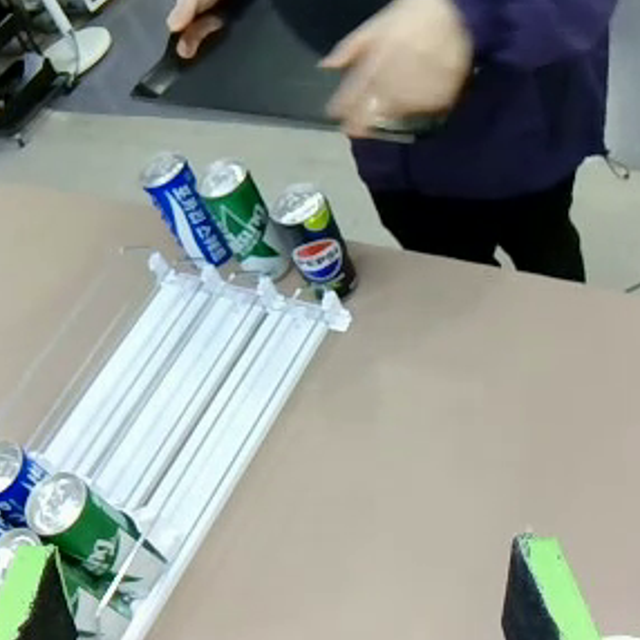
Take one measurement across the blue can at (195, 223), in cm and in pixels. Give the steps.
Physical span ~ 13.5 cm
Edges: (154, 157), (221, 263)
Span in pixels = sqrt((221 - 154)**2 + (263 - 157)**2) = 125 px
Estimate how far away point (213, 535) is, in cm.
66.2
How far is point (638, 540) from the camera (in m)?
0.541
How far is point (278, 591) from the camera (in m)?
0.613
